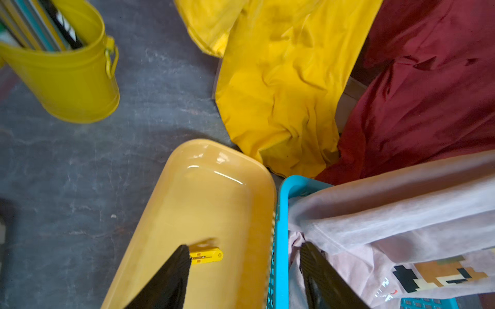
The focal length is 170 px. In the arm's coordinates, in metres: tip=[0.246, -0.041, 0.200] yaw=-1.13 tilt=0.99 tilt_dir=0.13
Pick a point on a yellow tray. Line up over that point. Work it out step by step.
Yellow tray: at (213, 203)
Spot straight below the gripper: (191, 247)
Error right in the picture ≈ 0.028 m
Error up in the picture ≈ 0.059 m
Picture right, in the arm's axes = (cos(yaw), sin(yaw)) = (cos(-1.13), sin(-1.13)) = (0.427, -0.904)
Picture up, in the arm's axes = (-sin(yaw), cos(yaw)) = (0.904, 0.427)
Move = error right · picture right + error up · picture up = 0.028 · (0.427, -0.904) + 0.059 · (0.904, 0.427) = (0.065, 0.000) m
Goal = tip + move = (0.246, -0.041) + (0.065, 0.000) = (0.311, -0.041) m
Length of the move = √(0.065² + 0.000²) = 0.065 m
Lined up to begin with (within 0.02 m)? 0.065 ≥ 0.02, so no
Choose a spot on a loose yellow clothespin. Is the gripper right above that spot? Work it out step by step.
Loose yellow clothespin: at (207, 256)
Spot straight below the gripper: (191, 247)
Error right in the picture ≈ 0.020 m
Error up in the picture ≈ -0.009 m
Picture right, in the arm's axes = (cos(yaw), sin(yaw)) = (cos(-1.13), sin(-1.13)) = (0.427, -0.904)
Picture up, in the arm's axes = (-sin(yaw), cos(yaw)) = (0.904, 0.427)
Move = error right · picture right + error up · picture up = 0.020 · (0.427, -0.904) + (-0.009) · (0.904, 0.427) = (0.000, -0.022) m
Goal = tip + move = (0.246, -0.041) + (0.000, -0.022) = (0.246, -0.063) m
Length of the move = √(0.000² + (-0.022)²) = 0.022 m
Lined up (within 0.02 m)? 0.022 ≥ 0.02, so no
